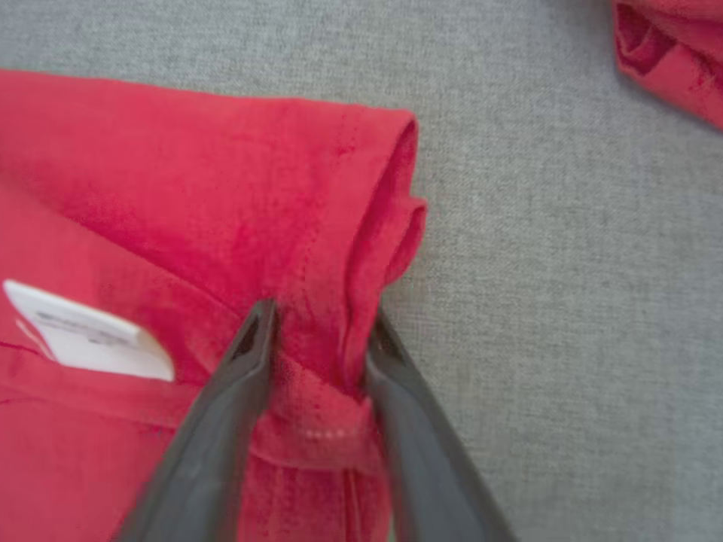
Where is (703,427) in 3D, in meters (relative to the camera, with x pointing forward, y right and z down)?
(0.103, 0.092, 0.042)

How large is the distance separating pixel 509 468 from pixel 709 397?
0.192 ft

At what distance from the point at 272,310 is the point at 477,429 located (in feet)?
0.204

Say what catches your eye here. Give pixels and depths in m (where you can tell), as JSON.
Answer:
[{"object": "red garment", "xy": [713, 68], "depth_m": 0.105}, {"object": "white label", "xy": [88, 339]}]

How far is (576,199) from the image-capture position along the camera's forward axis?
0.358 ft

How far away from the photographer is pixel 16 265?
93 mm

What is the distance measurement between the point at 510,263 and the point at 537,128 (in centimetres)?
4.1

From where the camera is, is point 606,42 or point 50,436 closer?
point 50,436

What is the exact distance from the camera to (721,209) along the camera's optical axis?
112 mm

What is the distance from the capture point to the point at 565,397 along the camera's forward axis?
0.102m

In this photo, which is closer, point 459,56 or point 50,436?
point 50,436

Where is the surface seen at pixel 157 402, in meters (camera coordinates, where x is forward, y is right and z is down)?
(0.091, -0.053, 0.034)

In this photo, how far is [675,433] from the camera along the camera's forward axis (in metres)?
0.103

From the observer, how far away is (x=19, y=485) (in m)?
0.088

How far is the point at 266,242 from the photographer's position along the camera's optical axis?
0.097 m

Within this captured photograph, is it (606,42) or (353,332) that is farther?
(606,42)

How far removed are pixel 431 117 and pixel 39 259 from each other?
0.387ft

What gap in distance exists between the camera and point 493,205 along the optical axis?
108 mm
